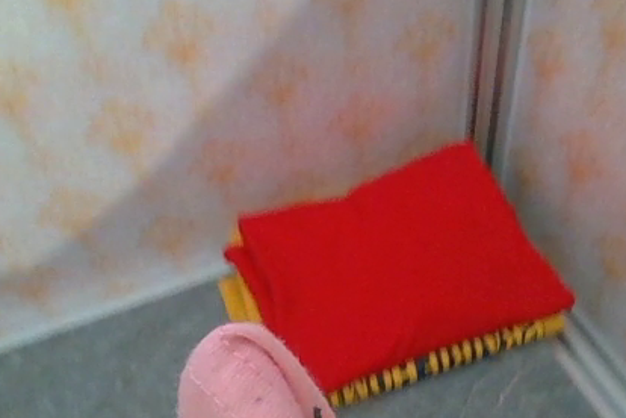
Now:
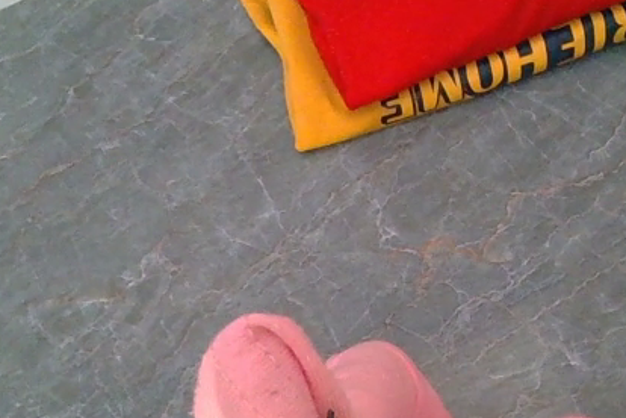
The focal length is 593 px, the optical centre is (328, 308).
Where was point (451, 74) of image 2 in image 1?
[361, 381]
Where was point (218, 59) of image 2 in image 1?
hidden
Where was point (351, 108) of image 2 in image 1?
hidden
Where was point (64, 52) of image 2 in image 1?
[116, 355]
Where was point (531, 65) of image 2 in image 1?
[408, 378]
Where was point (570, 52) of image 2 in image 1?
[430, 370]
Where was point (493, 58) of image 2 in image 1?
[385, 372]
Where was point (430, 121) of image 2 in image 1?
[349, 410]
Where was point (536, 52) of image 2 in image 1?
[410, 369]
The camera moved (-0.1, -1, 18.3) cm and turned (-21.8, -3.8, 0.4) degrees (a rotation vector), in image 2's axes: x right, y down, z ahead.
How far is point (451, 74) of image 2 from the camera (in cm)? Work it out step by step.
In image 1: (361, 381)
Lens distortion: small
Corrected for the turn = (361, 381) rotated by (21.8, 3.8, -0.4) degrees = (402, 151)
Shift in y = 151 - 74 = 77 px
Pixels from centre = 151 - 308 = -157 px
Depth = (focal length * move down - pixels from centre * move ahead) / shift = (593 * (-1) - (-157) * 18.3) / 77 = (-593 - (-2873.1)) / 77 = 2280.1 / 77 = 29.6 cm
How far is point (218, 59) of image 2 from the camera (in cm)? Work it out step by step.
In image 1: hidden, so can't triangulate
Depth: about 33.5 cm
